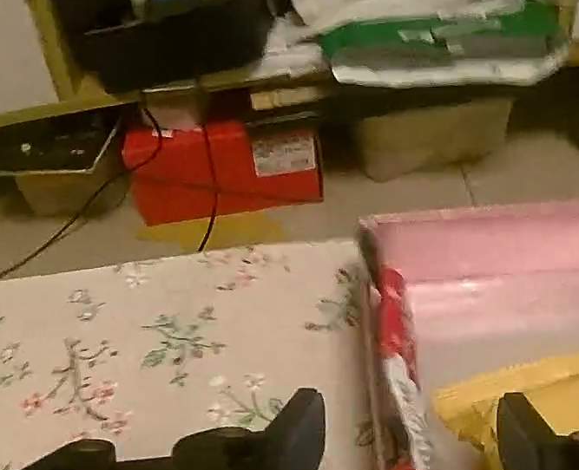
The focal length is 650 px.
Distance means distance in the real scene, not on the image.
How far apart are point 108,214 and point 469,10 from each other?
505 millimetres

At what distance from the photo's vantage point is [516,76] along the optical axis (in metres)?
0.593

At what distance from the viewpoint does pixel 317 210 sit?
79.4 cm

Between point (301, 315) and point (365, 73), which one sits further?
point (365, 73)

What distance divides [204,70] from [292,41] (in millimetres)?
95

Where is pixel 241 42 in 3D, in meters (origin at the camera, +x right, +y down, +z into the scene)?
(-0.052, -0.190, 0.624)

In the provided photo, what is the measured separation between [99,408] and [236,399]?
0.063 meters

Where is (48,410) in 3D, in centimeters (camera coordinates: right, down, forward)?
(-11.2, 7.7, 27.3)

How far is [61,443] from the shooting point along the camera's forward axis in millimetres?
261

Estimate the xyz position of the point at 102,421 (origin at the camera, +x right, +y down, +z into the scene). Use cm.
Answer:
(-8.4, 7.9, 26.6)

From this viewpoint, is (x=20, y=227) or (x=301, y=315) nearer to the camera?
(x=301, y=315)

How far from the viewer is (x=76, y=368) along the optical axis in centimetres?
28.7

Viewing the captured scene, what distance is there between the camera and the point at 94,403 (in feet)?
0.896

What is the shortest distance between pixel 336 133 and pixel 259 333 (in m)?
0.567

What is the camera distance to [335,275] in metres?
0.317

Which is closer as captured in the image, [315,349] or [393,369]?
[393,369]

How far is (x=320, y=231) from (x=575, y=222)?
500mm

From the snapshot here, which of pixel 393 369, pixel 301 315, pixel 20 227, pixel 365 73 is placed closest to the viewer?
pixel 393 369

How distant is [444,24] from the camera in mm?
598

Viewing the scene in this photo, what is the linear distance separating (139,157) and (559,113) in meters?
0.594

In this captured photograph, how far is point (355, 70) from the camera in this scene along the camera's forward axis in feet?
1.995

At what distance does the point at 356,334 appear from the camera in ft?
0.953

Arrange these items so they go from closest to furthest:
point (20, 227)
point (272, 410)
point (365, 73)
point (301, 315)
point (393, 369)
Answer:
point (393, 369), point (272, 410), point (301, 315), point (365, 73), point (20, 227)
